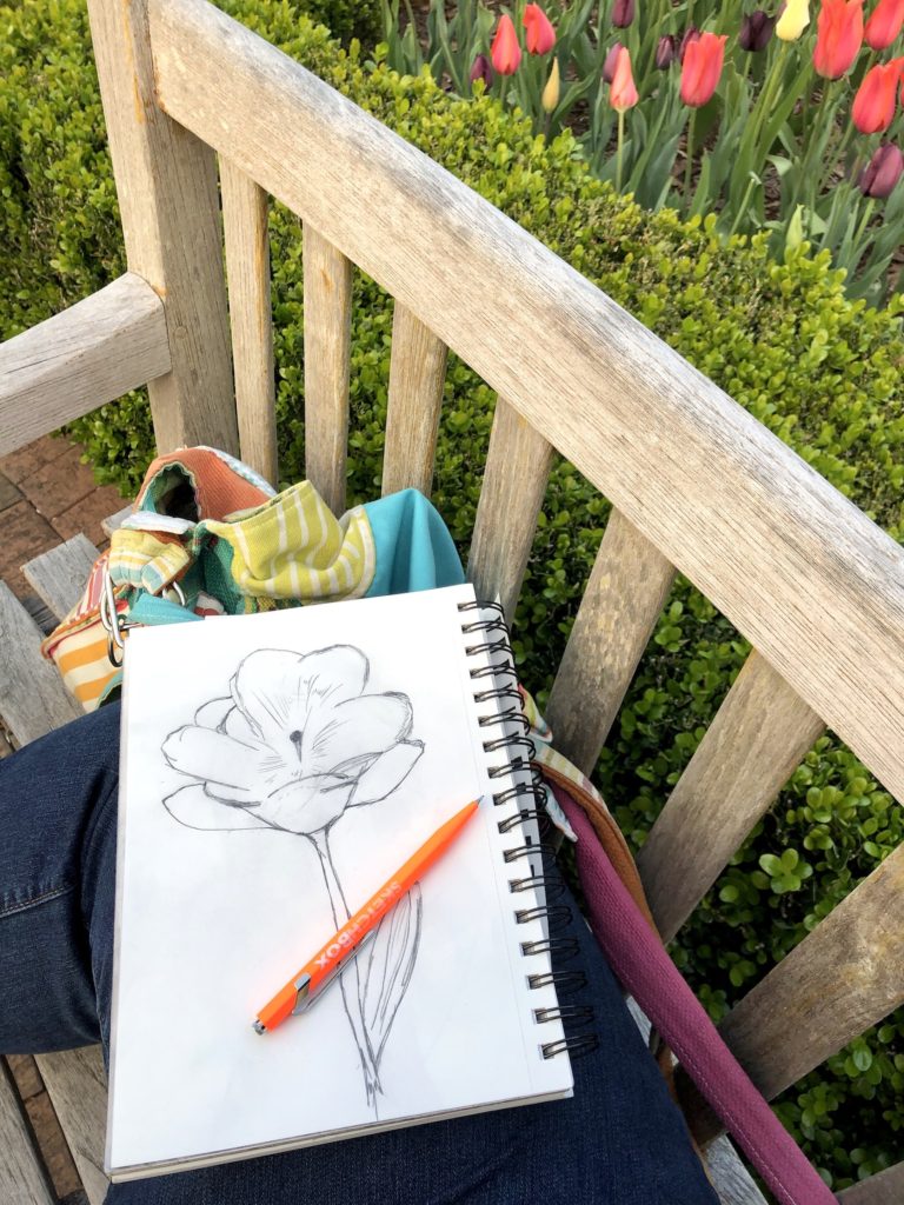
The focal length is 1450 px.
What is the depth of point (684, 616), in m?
0.856
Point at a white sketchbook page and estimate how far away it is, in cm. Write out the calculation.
Position in the image: (283, 911)
Endpoints: (263, 1143), (350, 603)
Apparent span = √((350 − 263)² + (1143 − 603)²) = 547 px
Physical span ≈ 20.7 cm
Depth = focal length × physical span / apparent span = 1450 × 20.7 / 547 = 54.9 cm
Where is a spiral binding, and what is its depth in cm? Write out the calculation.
Position in the image: (531, 816)
Endpoints: (480, 603), (573, 1054)
Apparent span = √((573 − 480)² + (1054 − 603)²) = 460 px
Physical span ≈ 19.0 cm
Depth = focal length × physical span / apparent span = 1450 × 19.0 / 460 = 59.9 cm
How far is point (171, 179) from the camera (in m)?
0.725
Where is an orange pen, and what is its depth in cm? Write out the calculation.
Position in the image: (357, 930)
Endpoints: (260, 1033), (474, 799)
Apparent span = √((474 − 260)² + (1033 − 799)²) = 317 px
Physical span ≈ 11.9 cm
Depth = focal length × physical span / apparent span = 1450 × 11.9 / 317 = 54.4 cm
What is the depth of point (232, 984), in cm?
53.5
